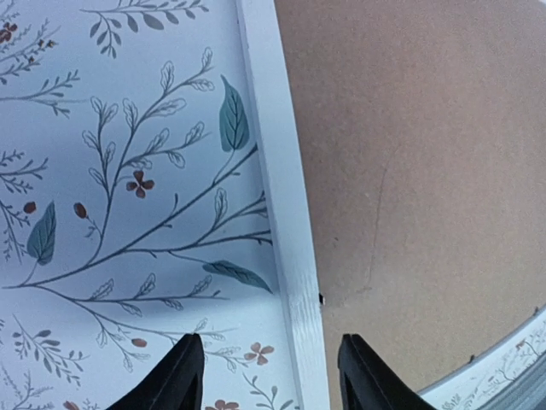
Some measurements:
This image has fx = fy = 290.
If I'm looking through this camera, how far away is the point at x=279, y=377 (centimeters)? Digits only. 14.1
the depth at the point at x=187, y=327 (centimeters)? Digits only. 13.0
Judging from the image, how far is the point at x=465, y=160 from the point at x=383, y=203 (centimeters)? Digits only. 6.8
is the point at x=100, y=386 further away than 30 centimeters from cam nope
